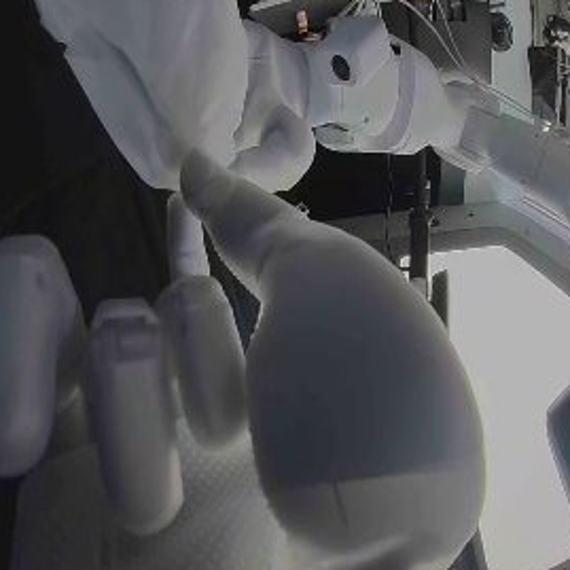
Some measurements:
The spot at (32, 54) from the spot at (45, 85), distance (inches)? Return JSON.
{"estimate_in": 2.7}

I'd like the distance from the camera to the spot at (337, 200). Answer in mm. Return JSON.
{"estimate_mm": 2975}

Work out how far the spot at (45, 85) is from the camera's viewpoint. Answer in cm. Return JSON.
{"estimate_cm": 42.3}

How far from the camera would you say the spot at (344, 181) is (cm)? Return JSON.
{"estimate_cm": 287.6}

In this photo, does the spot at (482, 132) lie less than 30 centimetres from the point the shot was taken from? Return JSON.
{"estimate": false}

